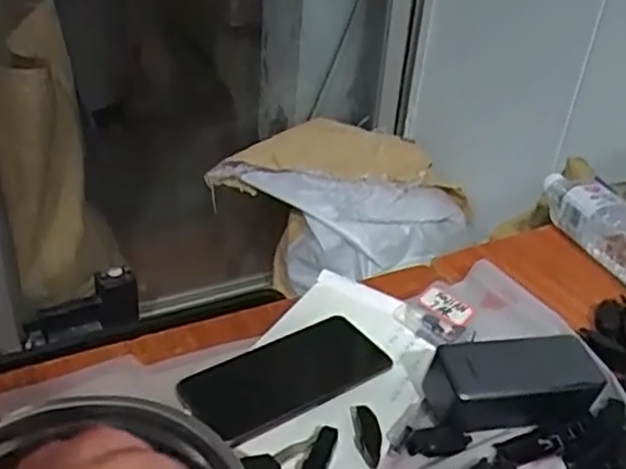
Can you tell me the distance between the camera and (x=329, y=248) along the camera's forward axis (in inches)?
48.62

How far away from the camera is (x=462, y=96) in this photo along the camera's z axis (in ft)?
4.70

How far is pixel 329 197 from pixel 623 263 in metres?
0.57

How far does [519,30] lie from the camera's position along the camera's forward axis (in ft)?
4.69

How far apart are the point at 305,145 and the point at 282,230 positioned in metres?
0.23

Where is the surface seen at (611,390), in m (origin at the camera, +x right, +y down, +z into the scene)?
(0.236, 0.124, 0.531)

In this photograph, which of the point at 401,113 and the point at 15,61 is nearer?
the point at 15,61

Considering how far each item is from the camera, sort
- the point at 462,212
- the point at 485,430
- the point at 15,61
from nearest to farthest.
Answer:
the point at 485,430 → the point at 15,61 → the point at 462,212

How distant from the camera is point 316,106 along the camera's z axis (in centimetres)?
143.4

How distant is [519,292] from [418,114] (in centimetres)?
84.7

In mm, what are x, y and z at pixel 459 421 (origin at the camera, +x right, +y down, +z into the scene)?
(108, 138, 494)

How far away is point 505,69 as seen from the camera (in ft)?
4.95

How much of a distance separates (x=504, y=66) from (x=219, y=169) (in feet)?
2.35

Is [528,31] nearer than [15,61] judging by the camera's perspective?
No

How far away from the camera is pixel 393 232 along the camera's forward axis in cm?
122.7

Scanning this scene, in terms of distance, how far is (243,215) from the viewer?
4.478 ft

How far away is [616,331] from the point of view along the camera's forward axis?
0.62 metres

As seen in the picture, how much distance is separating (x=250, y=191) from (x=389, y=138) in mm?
283

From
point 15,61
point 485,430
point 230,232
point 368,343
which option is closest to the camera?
point 485,430

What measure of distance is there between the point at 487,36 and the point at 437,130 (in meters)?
0.22

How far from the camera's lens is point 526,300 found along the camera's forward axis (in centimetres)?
61.9

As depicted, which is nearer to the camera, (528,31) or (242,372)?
(242,372)

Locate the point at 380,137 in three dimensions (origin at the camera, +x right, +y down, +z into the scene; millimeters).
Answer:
(123, -176, 1216)
